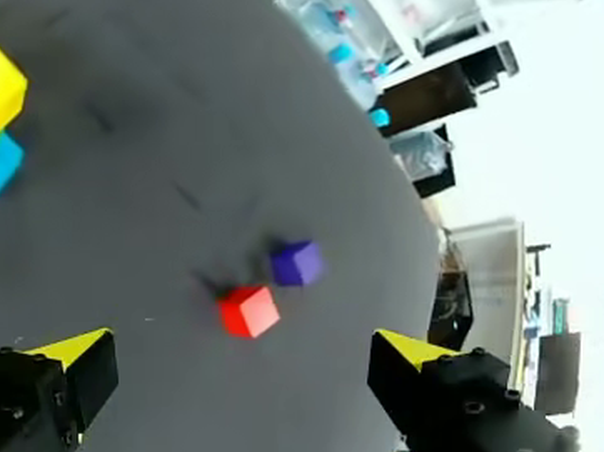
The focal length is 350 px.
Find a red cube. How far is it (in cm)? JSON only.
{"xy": [251, 314], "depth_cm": 25.2}
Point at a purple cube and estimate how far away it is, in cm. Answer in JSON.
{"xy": [299, 261], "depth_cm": 29.8}
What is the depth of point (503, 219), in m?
2.19
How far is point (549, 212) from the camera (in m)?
1.88
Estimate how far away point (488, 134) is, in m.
1.84
